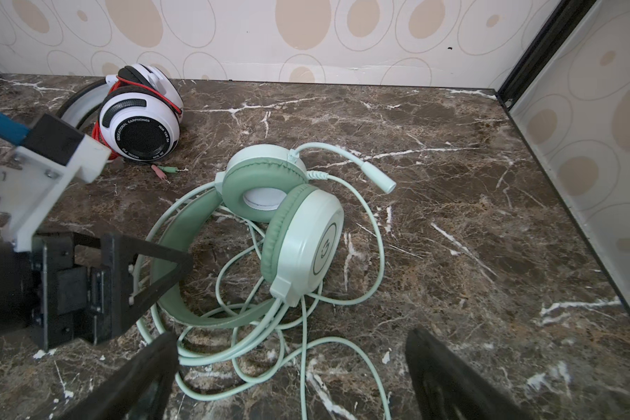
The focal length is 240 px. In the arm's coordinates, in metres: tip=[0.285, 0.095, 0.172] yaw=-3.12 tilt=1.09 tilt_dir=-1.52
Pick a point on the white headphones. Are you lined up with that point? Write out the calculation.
White headphones: at (136, 98)
Spot straight below the gripper: (299, 368)
Offset right in the image ≈ -0.207 m
Offset up in the image ≈ 0.278 m
Image right, in the arm's axes = (cos(yaw), sin(yaw)) = (cos(-3.12), sin(-3.12)) = (-1.000, -0.022)
Image up, in the arm's axes = (-sin(yaw), cos(yaw)) = (0.022, -1.000)
Move = offset right × image right + offset up × image up = -0.207 × (-1.000, -0.022) + 0.278 × (0.022, -1.000) = (0.213, -0.273) m
New position = tip + move = (0.285, 0.095) + (0.213, -0.273) = (0.498, -0.178) m
Length of the move = √(0.213² + (-0.273)²) = 0.346 m
Lined up (within 0.02 m)? 0.346 ≥ 0.02, so no
